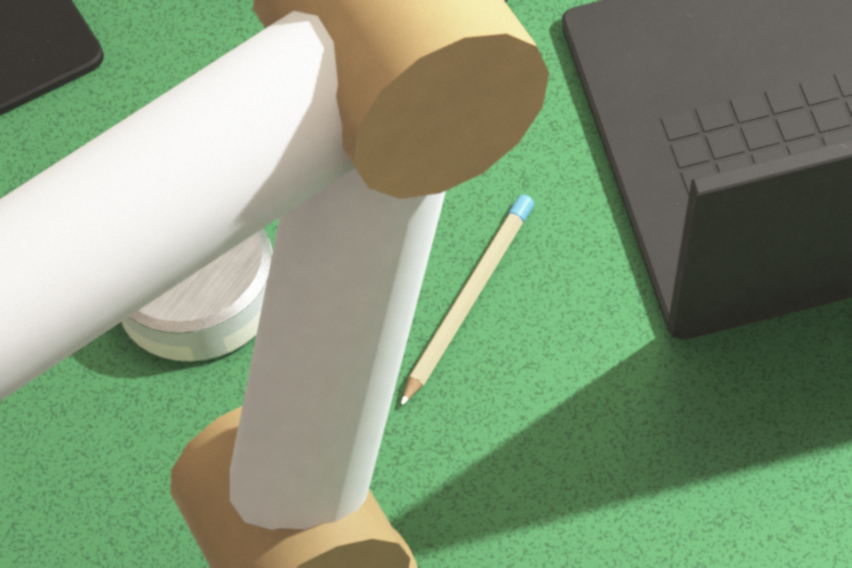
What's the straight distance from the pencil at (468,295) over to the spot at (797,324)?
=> about 0.17 metres
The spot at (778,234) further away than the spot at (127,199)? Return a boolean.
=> true
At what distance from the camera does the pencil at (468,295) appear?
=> about 1.32 metres
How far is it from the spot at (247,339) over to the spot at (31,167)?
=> about 0.18 metres
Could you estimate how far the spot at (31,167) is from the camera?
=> about 1.41 metres
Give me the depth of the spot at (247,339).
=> about 1.32 metres
